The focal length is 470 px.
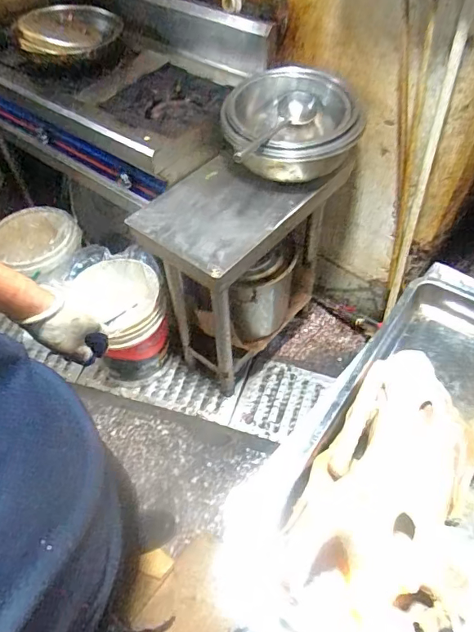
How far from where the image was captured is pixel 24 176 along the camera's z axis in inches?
74.70

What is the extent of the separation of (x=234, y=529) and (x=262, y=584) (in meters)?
0.156

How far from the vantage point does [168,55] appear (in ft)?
4.828

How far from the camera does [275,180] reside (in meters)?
1.215

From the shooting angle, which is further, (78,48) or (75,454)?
(78,48)

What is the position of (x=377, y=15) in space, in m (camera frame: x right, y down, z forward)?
(0.323, -0.692, 1.089)

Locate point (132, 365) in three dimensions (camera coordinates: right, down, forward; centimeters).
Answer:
(-35.5, 16.9, 161.3)

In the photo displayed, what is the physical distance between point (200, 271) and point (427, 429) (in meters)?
0.608

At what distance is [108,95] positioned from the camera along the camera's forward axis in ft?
4.358

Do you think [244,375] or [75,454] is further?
[244,375]

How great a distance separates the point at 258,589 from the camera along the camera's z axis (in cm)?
122.8

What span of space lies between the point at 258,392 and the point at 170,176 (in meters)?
0.770

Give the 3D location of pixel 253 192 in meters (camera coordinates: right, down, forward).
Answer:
(0.042, -0.312, 1.190)

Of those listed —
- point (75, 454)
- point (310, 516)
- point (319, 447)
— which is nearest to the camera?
point (75, 454)

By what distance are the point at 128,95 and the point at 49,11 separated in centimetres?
38.5

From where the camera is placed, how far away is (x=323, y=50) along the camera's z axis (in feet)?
3.999

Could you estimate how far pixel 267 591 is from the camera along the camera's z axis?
1.220 metres

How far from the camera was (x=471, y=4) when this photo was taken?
3.182 ft

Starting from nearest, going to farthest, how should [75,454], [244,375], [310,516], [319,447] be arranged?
[75,454] < [310,516] < [319,447] < [244,375]

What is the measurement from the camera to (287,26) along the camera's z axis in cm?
124.2

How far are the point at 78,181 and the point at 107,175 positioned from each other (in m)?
0.173

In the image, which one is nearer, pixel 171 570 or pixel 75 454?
pixel 75 454

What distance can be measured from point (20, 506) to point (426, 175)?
4.078 feet
